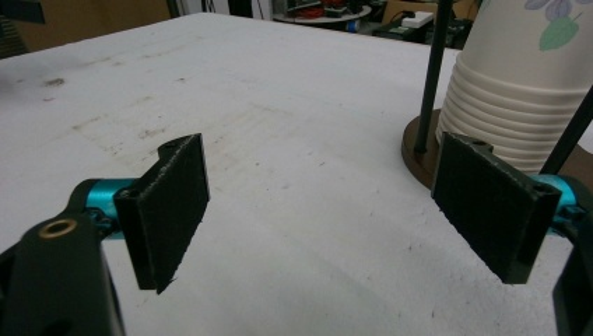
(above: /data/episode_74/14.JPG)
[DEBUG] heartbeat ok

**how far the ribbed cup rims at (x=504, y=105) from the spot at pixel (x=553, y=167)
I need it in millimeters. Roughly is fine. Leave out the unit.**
39

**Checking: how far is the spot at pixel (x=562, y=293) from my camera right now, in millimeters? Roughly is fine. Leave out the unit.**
62

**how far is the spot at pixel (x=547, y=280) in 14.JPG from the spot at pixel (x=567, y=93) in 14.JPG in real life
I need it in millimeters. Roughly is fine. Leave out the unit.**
84

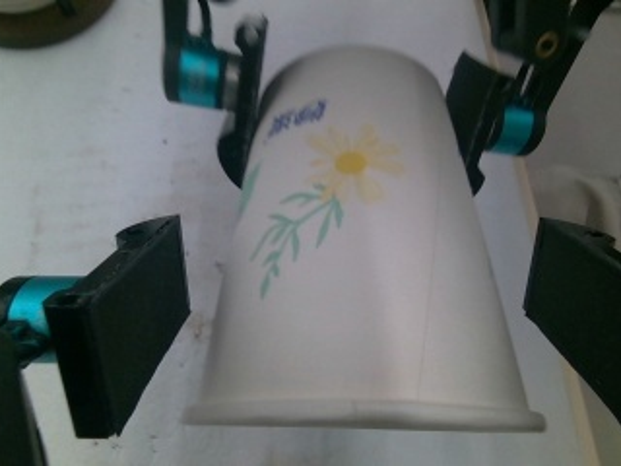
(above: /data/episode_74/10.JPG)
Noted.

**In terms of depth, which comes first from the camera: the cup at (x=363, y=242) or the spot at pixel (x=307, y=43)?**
cup at (x=363, y=242)

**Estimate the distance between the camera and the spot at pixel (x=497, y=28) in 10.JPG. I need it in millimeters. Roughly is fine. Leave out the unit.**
108

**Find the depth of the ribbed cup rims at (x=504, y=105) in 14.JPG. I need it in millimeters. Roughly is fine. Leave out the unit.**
150

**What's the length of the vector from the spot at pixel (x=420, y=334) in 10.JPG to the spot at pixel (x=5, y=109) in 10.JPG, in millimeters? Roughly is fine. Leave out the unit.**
279

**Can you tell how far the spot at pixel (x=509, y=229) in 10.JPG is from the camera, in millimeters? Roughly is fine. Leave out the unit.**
226

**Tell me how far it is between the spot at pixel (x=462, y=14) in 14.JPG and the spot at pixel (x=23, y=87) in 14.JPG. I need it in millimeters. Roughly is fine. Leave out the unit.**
2658

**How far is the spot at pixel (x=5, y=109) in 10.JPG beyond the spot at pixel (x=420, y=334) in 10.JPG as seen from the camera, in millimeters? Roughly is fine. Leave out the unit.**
177

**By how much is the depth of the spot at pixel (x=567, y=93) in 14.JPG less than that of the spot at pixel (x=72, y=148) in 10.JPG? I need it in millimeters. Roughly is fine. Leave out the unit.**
101

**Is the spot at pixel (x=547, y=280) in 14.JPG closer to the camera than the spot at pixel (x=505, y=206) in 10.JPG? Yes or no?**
Yes.

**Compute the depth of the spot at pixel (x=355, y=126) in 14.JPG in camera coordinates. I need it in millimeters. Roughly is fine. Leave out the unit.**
242

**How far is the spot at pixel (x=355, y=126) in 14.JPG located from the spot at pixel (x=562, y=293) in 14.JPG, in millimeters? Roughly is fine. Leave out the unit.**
189

